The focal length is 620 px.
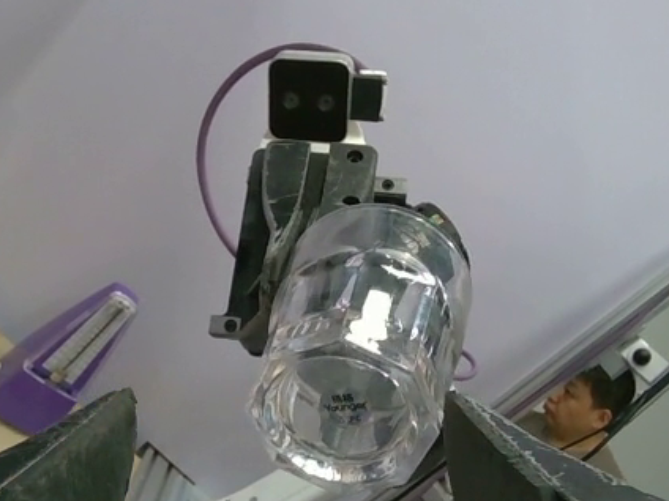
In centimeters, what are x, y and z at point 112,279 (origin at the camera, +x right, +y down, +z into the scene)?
(-30.2, 4.0, 83.1)

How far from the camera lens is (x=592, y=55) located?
0.784 meters

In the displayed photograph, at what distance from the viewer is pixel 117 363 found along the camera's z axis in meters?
0.857

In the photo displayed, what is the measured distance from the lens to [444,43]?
776 mm

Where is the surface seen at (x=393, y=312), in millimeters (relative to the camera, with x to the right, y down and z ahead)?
(15, 16, 152)

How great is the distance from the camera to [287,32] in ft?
2.526

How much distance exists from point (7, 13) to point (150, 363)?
480mm

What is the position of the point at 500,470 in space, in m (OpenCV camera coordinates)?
(0.027, 0.036, 0.099)

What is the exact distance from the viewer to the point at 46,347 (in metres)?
0.712

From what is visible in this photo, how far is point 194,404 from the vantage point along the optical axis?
2.878 feet

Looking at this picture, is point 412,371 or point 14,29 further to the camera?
point 14,29

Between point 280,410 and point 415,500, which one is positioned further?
point 415,500

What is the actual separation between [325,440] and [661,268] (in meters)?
0.835

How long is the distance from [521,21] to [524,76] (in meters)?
0.064

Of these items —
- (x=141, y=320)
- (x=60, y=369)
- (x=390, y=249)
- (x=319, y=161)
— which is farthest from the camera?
(x=141, y=320)

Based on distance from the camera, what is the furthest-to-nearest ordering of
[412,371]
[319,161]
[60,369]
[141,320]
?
[141,320] > [60,369] > [319,161] > [412,371]

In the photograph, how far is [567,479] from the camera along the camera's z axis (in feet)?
0.289

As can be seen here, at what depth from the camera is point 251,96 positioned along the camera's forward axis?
787 millimetres

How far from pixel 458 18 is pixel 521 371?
480 mm

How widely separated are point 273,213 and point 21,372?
0.572 metres

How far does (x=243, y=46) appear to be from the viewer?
0.773m

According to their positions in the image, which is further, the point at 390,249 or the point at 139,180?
the point at 139,180

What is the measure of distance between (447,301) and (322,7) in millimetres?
672
